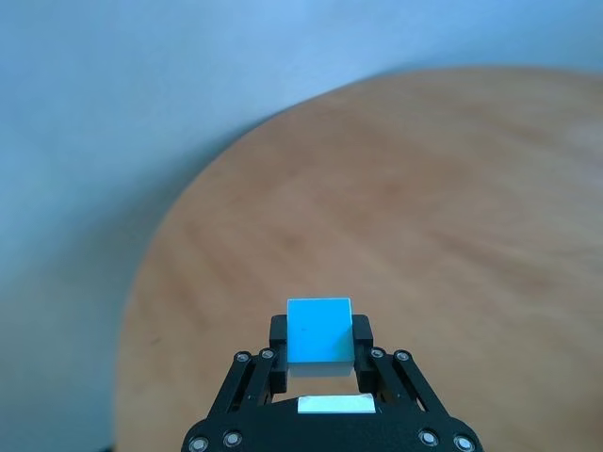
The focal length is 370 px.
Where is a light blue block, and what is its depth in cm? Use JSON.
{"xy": [318, 322], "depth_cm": 15.9}
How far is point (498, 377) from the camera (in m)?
0.231
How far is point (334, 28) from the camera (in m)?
0.434
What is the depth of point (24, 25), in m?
0.328
